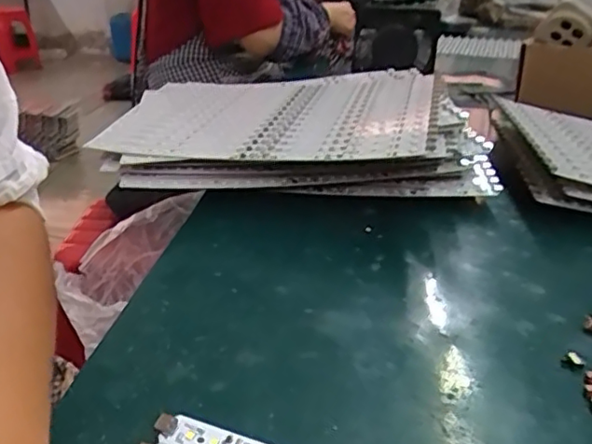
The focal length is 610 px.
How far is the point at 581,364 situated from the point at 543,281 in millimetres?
95

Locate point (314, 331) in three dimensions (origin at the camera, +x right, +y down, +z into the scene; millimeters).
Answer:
(10, 61, 340)

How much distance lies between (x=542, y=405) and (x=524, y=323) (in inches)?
2.82

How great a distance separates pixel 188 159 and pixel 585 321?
0.312 meters

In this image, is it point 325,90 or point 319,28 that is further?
point 319,28

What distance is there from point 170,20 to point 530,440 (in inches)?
43.96

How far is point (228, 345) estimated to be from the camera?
324mm

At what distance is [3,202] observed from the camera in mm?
267

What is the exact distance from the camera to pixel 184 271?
0.394 metres

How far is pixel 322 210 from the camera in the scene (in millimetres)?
506

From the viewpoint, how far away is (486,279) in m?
0.403

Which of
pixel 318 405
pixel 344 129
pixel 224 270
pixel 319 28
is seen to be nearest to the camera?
pixel 318 405

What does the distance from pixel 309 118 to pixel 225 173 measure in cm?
10.6

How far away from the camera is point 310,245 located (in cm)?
44.5

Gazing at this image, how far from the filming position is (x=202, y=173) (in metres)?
0.510

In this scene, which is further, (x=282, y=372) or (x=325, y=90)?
(x=325, y=90)

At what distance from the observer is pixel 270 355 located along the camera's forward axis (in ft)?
1.047

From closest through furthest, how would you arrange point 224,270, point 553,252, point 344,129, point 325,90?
point 224,270
point 553,252
point 344,129
point 325,90

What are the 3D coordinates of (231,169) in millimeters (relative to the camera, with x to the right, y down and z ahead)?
(-54, -44, 509)

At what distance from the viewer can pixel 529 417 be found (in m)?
0.287

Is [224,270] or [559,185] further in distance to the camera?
[559,185]

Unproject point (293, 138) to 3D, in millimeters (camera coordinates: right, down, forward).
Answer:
(-2, -70, 514)

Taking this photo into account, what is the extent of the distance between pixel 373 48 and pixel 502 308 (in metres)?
0.771
